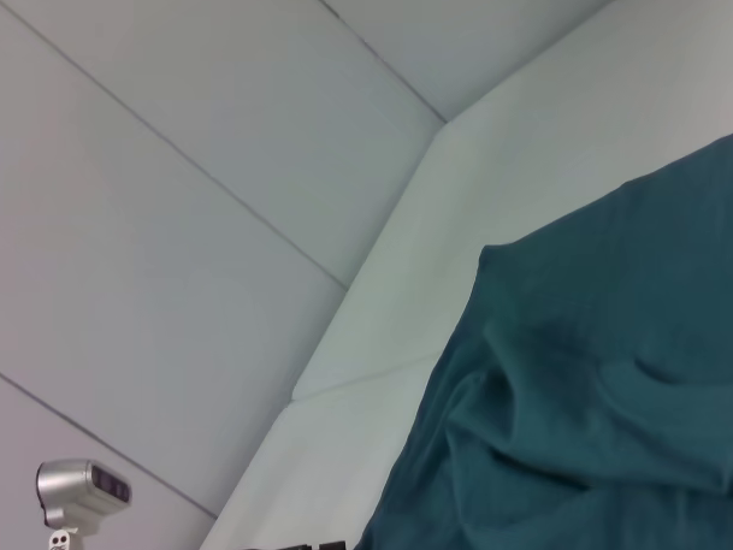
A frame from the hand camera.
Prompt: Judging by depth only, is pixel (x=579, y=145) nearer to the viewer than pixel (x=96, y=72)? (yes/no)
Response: yes

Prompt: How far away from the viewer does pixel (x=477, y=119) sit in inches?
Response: About 46.7 in from the camera.

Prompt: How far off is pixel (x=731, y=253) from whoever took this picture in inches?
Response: Pixel (x=731, y=253) sits about 18.3 in away.

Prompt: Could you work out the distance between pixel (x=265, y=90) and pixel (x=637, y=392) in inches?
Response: I'd say 33.3 in.

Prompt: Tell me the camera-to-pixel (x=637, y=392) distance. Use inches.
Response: 17.8 in or so.

